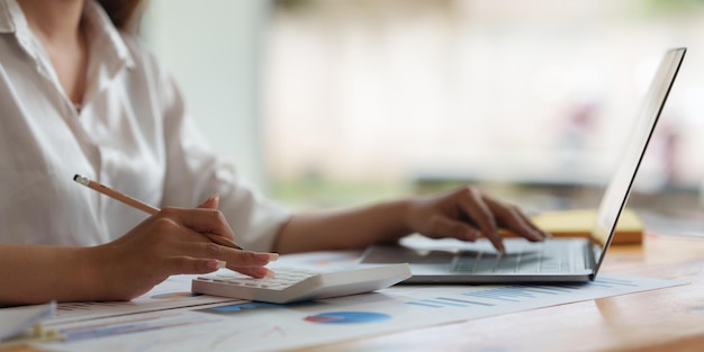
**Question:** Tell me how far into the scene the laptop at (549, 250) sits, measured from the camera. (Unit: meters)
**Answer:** 1.625

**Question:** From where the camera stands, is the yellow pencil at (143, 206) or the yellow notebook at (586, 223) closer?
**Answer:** yellow pencil

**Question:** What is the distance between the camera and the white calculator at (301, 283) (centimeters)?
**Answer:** 126.2

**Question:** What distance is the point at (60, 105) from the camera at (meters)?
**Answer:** 1.668

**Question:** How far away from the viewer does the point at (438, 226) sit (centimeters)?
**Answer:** 167.0

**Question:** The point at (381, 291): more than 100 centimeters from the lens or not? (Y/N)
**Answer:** Y

